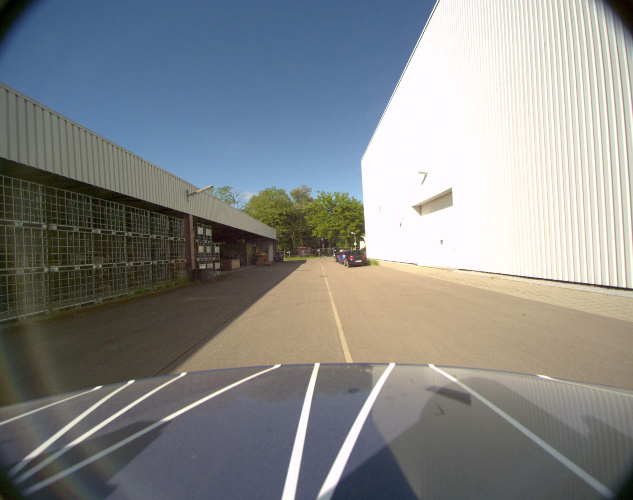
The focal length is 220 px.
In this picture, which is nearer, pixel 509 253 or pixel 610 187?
pixel 610 187

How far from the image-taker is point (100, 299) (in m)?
7.26

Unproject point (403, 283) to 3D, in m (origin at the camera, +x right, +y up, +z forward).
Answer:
(3.85, -1.38, 10.01)

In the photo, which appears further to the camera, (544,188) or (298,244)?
(298,244)

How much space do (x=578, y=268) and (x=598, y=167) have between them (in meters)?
2.63

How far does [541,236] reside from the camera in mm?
7066

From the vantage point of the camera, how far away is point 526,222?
24.8ft

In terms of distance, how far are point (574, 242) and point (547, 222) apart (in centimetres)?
93

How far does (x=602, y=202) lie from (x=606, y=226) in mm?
599

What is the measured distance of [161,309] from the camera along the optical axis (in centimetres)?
705

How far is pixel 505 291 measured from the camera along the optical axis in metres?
6.84

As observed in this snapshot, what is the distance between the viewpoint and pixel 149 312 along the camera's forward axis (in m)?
6.73

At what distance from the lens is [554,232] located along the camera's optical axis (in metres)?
6.67

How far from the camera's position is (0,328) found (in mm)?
5022

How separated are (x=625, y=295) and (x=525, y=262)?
8.12 ft

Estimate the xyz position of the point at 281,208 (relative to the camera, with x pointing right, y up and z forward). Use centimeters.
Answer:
(-888, 1063, 5383)

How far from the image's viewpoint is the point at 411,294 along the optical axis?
770 cm

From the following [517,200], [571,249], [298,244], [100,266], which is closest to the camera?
[571,249]

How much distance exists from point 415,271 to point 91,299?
14.7 metres

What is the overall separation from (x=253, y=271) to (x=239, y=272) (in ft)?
4.83

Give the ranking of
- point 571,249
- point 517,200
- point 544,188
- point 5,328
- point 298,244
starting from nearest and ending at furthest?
point 5,328, point 571,249, point 544,188, point 517,200, point 298,244

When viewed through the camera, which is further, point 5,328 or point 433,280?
point 433,280

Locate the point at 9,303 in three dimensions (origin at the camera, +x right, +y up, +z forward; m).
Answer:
(-8.12, -1.35, 5.85)
